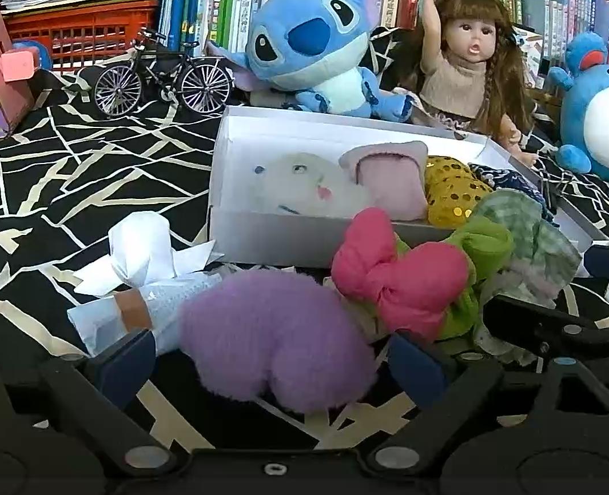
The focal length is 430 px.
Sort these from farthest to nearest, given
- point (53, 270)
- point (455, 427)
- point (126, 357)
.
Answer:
1. point (53, 270)
2. point (126, 357)
3. point (455, 427)

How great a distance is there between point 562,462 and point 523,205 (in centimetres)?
18.0

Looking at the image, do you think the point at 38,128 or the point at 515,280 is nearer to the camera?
the point at 515,280

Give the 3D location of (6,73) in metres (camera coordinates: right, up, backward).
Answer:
(-0.334, 0.195, -0.365)

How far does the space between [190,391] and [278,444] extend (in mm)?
44

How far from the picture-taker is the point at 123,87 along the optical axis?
457 millimetres

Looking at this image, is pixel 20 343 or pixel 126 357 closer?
pixel 126 357

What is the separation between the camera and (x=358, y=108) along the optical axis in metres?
0.49

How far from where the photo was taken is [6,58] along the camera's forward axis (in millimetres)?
357

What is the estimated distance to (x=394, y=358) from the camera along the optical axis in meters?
0.13

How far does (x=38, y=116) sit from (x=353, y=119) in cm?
38.5

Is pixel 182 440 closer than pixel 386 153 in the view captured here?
Yes

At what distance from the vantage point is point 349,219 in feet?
0.77

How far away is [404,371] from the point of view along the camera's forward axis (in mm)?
126

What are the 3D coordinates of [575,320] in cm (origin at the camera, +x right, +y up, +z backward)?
(10.8, -3.0, -14.3)

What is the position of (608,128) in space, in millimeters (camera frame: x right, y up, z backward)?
(450, 166, -491)

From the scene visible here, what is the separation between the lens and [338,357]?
0.524 feet

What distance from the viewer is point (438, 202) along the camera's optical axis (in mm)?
292

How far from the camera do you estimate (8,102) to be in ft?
1.23

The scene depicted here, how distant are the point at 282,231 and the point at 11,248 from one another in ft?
0.55

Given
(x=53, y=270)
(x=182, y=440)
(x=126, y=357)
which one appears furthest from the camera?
(x=53, y=270)

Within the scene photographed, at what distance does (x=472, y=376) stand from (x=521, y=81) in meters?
0.54

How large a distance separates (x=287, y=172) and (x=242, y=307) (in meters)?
0.12
